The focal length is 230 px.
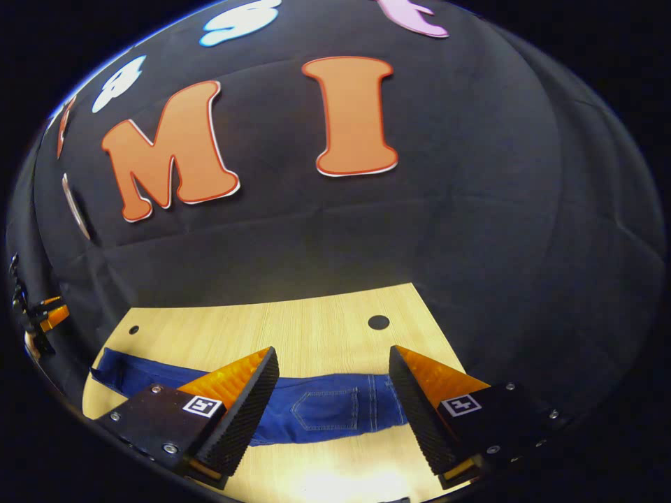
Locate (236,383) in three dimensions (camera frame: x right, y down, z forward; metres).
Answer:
(-0.048, 0.073, 0.083)

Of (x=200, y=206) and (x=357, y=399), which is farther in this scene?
(x=200, y=206)

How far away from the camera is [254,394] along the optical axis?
0.270ft

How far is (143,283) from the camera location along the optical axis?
35.9 cm

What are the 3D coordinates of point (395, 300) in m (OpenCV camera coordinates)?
(0.102, 0.092, 0.359)

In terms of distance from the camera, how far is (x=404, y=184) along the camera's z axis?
294 millimetres

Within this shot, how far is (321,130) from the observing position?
0.240 metres

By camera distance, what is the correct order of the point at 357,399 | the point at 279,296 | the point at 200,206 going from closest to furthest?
the point at 357,399 → the point at 200,206 → the point at 279,296

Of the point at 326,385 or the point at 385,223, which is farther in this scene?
the point at 385,223

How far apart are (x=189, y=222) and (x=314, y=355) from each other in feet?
0.955

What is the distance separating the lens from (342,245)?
350 millimetres

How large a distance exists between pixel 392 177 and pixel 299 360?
30.7 cm

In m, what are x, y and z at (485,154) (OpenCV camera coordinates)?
(0.239, -0.176, 0.264)

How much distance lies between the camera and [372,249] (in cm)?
36.0

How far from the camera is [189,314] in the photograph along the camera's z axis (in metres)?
0.352

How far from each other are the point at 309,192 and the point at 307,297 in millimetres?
211

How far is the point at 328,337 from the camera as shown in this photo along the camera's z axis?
0.972ft

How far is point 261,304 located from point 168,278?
211mm

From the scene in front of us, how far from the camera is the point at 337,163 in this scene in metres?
0.270

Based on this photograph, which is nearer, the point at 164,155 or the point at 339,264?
the point at 164,155

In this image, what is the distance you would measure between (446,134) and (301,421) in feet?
1.475

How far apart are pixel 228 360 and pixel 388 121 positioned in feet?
1.409

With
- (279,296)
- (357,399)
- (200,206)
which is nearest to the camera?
(357,399)
